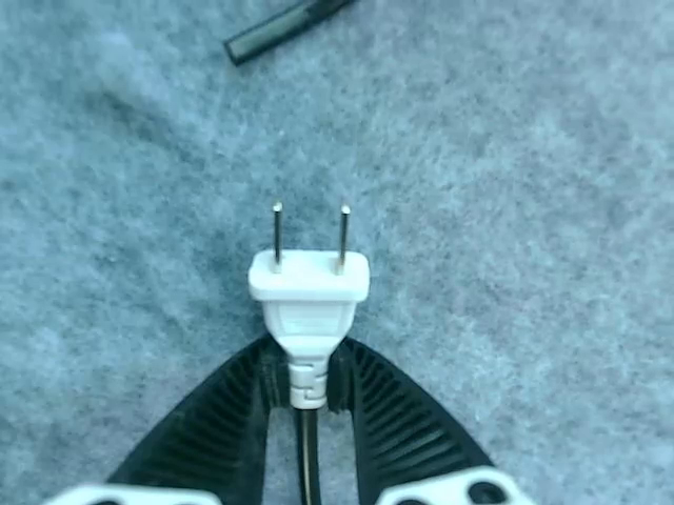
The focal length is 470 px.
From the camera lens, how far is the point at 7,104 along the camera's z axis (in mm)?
121
